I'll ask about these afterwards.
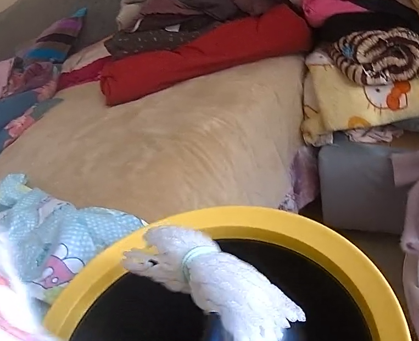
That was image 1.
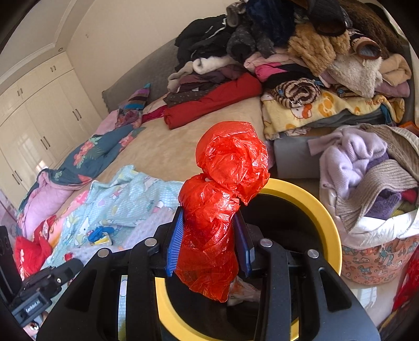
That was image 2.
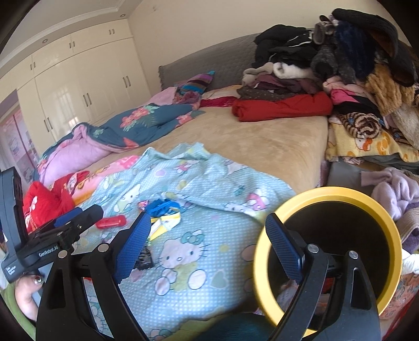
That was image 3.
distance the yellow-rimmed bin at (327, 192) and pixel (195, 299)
Straight line: 11.6 in.
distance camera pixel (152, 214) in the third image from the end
The depth is 15.8 in.
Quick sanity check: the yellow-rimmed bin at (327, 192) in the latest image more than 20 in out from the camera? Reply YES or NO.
NO.
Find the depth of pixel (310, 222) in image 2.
That's 7.4 in.
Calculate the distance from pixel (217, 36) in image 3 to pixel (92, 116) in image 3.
They're about 89.3 in apart.
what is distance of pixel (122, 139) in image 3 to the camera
I'd estimate 34.9 in.
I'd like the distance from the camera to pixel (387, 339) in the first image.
About 6.0 in from the camera.
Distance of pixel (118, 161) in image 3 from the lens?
It's 25.5 in away.
